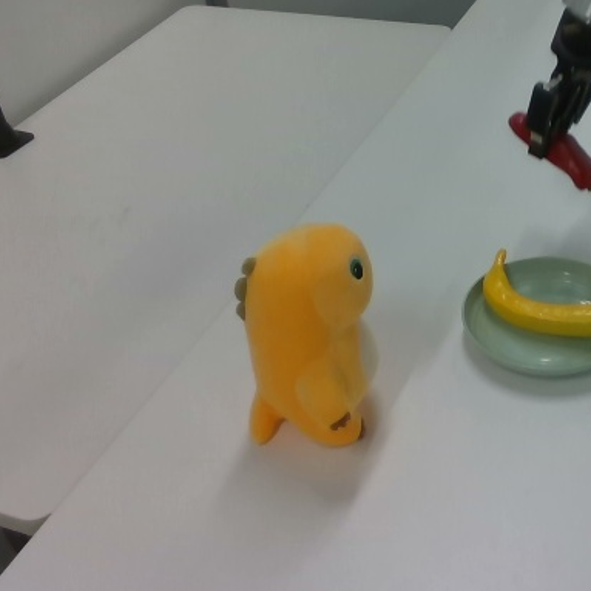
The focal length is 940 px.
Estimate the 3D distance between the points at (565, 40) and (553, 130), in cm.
10.7
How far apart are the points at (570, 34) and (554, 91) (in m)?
0.068
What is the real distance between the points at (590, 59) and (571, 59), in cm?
2.1
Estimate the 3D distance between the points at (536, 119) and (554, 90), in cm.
5.1
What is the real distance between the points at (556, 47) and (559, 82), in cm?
4.2
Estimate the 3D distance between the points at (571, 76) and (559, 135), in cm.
9.7
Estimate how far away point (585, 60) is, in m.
1.066
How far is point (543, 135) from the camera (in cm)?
111.9
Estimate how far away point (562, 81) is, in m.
1.076
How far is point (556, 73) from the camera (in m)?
1.082
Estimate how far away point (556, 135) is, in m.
1.159
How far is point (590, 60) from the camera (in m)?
1.066
